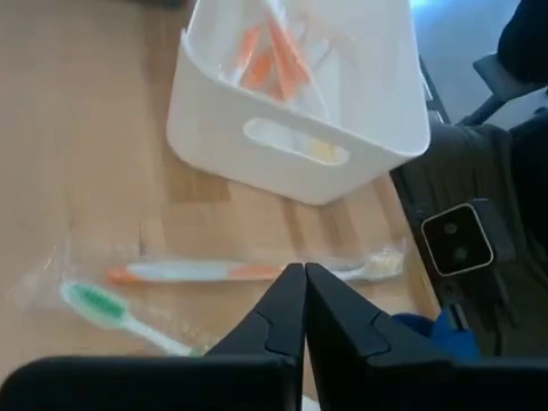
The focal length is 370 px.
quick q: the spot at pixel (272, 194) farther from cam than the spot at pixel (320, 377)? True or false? true
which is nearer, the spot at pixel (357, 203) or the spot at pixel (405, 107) the spot at pixel (405, 107)
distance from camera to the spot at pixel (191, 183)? about 22.0 cm
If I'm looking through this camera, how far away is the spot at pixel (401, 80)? about 23.5 cm
